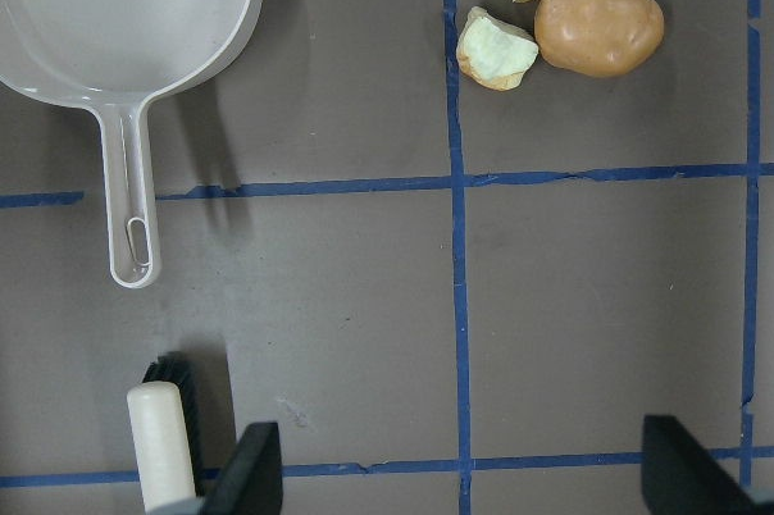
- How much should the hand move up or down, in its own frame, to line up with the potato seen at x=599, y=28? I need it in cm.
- 16.3 centimeters up
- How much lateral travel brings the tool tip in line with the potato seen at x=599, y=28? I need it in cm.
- 12.1 centimeters right
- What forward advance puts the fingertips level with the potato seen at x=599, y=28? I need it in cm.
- around 28.8 centimeters
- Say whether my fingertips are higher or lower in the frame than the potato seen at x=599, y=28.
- lower
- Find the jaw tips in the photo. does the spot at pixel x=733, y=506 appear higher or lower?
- lower
